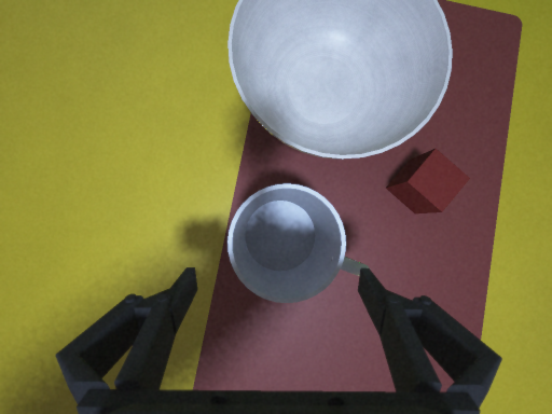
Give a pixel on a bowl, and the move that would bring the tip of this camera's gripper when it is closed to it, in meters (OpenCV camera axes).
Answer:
(341, 70), offset (0.074, -0.198, 0.134)

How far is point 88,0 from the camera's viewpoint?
27.9 cm

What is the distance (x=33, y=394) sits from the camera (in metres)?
0.250

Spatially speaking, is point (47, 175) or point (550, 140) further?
point (550, 140)

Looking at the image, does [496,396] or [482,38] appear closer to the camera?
[496,396]

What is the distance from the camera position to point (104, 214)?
0.264 m

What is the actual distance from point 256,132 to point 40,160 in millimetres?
237

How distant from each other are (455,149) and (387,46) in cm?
13.8

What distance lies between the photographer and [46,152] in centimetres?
26.6

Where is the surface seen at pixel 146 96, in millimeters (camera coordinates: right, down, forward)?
(-146, -124, 274)

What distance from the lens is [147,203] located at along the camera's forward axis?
26.6 centimetres

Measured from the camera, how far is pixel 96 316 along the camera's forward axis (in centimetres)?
25.7

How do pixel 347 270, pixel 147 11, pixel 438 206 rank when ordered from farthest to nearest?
pixel 147 11 > pixel 438 206 > pixel 347 270

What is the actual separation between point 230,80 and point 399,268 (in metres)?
0.285

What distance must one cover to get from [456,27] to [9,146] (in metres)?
0.528

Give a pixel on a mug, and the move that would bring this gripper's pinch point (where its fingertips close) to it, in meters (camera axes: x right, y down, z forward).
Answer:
[288,244], offset (0.012, -0.002, 0.120)

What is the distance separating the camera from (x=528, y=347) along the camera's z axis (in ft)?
0.883

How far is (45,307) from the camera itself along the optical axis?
256 millimetres

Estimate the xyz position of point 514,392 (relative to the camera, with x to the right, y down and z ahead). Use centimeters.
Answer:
(26.0, 20.3, 26.6)

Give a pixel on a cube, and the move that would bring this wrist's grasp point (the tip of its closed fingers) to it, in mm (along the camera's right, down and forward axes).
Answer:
[428, 182], offset (144, -66, 88)
